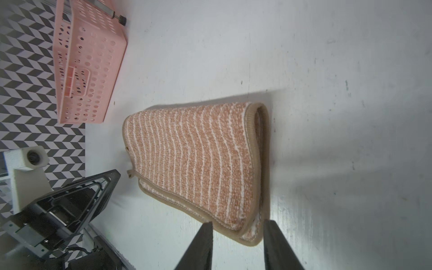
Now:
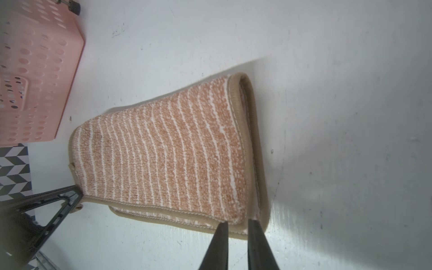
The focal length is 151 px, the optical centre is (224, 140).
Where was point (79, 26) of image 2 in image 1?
[124, 33]
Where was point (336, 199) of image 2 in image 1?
[286, 106]
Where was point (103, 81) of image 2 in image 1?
[136, 67]
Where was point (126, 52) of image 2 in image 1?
[152, 41]
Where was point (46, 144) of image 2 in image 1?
[98, 127]
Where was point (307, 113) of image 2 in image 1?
[265, 46]
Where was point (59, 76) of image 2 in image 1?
[109, 69]
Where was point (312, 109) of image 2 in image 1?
[268, 42]
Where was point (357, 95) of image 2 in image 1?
[297, 22]
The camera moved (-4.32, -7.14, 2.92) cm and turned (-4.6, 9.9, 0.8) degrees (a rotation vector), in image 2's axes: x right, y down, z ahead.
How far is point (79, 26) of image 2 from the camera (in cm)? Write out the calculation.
In image 1: (124, 33)
Lens distortion: small, but non-square pixels can throw off triangulation
Depth by eye ~ 23.9 cm
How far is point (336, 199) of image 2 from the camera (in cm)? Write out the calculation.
In image 1: (286, 106)
Lens distortion: small
Corrected for the turn = (286, 106) rotated by (4.6, -9.9, -0.8) degrees = (258, 95)
Disparity in y = 95 - 199 = -104 px
Pixels from centre = 95 - 140 = -45 px
Depth = (focal length * move down - pixels from centre * move ahead) / disparity = (151 * (-7.14) - (-45) * 2.92) / (-104) = (-1078.14 - (-131.4)) / (-104) = -946.74 / (-104) = 9.1 cm
